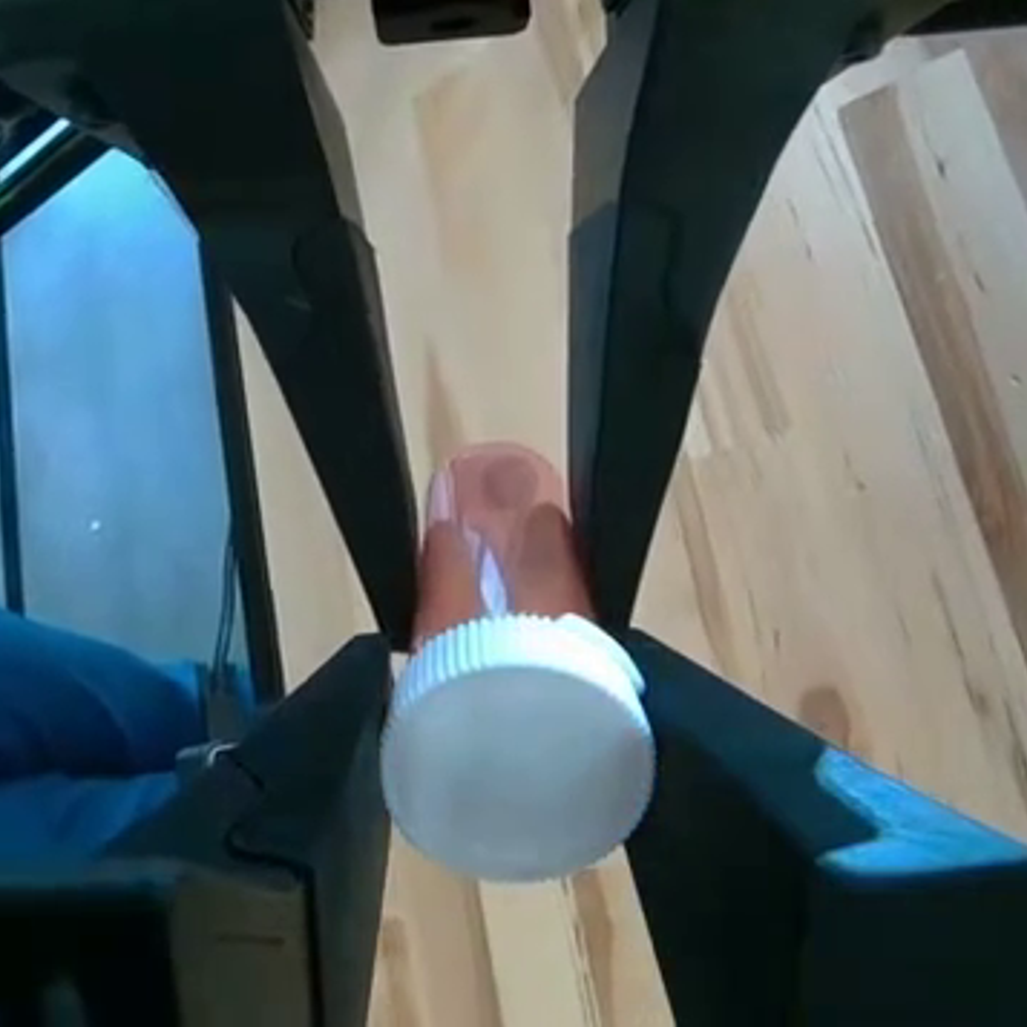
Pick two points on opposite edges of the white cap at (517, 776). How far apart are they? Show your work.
True size ≈ 2.5 cm
Opposite edges: (517, 617), (517, 878)
Size in the image = 878 - 617 = 261 px
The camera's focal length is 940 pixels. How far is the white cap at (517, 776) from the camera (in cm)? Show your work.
Distance = focal length · true size / size in the image = 940 · 2.5 / 261 = 9.0 cm
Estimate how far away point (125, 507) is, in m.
1.771
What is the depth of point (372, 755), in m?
0.083
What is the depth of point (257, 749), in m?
0.075
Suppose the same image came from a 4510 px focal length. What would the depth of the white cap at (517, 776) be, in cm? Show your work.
Distance = focal length · true size / size in the image = 4510 · 2.5 / 261 = 43.2 cm
